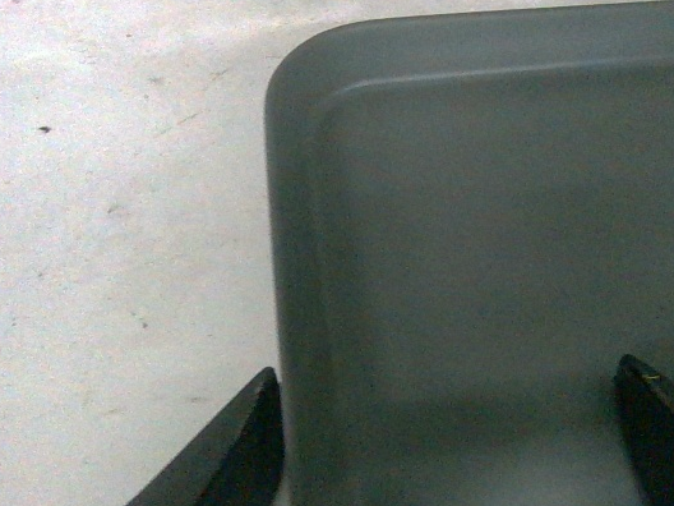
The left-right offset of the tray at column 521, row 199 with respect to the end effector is 0.024 metres to the right.
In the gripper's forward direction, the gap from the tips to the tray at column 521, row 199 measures 0.052 metres.
